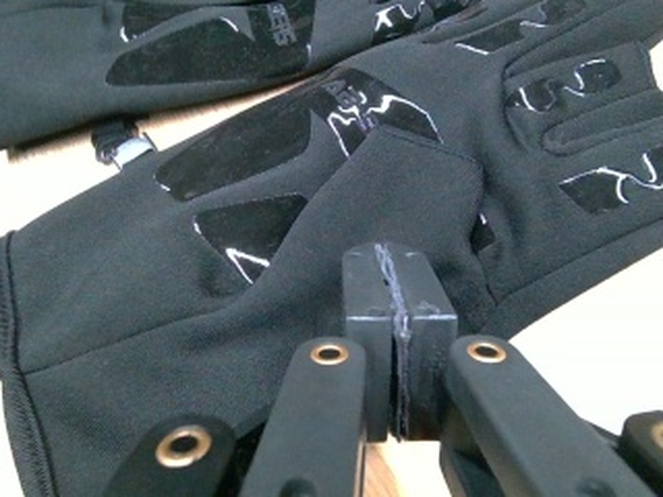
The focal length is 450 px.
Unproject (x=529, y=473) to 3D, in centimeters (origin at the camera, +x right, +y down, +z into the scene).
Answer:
(2.2, 2.5, 5.0)

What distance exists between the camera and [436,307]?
81 mm

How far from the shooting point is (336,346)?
0.244 feet

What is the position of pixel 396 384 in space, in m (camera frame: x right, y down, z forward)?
(0.012, 0.025, 0.081)

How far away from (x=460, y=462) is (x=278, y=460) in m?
0.033

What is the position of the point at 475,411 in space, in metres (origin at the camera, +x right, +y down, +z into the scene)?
(0.020, 0.023, 0.063)

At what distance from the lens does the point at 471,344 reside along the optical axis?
0.242 feet

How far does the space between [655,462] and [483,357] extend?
25 millimetres

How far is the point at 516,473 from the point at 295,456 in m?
0.026

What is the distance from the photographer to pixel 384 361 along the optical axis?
8.0cm

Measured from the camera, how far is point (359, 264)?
99 mm

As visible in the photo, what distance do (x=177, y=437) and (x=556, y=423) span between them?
0.049 m

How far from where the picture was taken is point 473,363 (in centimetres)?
6.9

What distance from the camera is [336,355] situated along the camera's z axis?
7.4 centimetres

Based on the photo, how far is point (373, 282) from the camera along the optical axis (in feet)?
0.297

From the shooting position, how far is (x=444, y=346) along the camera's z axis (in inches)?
3.08
